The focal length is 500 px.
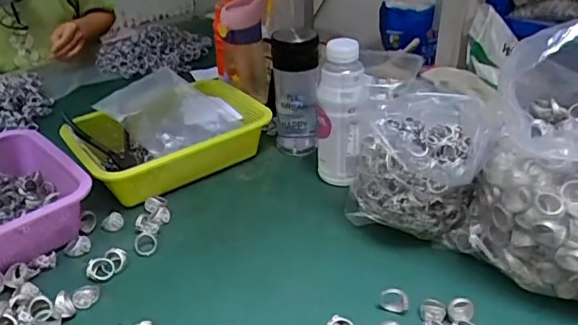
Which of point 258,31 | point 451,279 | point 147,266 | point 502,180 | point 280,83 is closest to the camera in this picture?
point 502,180

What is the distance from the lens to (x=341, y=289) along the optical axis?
544 millimetres

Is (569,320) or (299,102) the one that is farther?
(299,102)

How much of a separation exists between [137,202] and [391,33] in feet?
6.14

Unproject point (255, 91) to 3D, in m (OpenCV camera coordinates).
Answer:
(-0.062, -0.132, 0.931)

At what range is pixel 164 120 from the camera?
77.2 cm

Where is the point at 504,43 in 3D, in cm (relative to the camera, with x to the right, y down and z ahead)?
(81.3, -45.0, 189.3)

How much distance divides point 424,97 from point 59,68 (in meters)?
0.82

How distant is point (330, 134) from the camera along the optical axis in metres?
0.67

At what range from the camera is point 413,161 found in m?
0.52

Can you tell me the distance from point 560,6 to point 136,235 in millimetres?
1754

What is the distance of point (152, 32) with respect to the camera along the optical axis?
1123 millimetres

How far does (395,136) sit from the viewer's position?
55.0cm

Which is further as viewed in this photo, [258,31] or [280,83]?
[258,31]

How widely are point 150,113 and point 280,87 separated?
0.20m

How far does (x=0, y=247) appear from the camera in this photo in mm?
551

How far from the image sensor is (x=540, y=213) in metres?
0.45

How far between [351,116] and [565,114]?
9.56 inches

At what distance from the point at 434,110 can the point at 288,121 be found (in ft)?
0.76

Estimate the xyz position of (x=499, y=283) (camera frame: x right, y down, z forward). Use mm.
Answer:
(222, 128, 529)

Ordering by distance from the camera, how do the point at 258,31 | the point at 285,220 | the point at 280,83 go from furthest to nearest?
the point at 258,31 > the point at 280,83 > the point at 285,220

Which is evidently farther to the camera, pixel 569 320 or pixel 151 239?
pixel 151 239

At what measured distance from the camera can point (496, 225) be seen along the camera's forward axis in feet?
1.65
